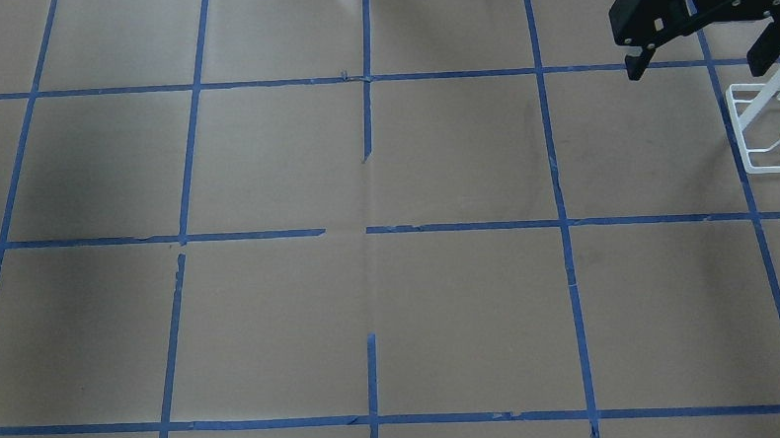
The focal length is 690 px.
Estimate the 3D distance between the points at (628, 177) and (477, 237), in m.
0.217
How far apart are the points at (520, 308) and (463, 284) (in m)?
0.074
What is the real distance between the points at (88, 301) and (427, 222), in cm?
43.9
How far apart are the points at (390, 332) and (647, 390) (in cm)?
29.7
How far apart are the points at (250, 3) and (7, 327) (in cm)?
57.5
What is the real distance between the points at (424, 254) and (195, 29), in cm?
50.0
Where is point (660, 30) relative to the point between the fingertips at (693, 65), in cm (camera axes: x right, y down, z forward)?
-4.9, -1.0, -5.5
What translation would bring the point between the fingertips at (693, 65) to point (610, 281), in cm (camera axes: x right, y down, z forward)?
5.5, 18.1, 31.7
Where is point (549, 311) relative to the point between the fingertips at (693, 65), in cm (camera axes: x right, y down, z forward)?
-2.2, 21.6, 30.5
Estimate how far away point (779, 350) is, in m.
0.795
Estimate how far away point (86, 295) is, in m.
0.869
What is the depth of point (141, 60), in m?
1.023
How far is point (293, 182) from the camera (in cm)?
91.9
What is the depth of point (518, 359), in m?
0.805
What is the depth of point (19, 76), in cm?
102.0
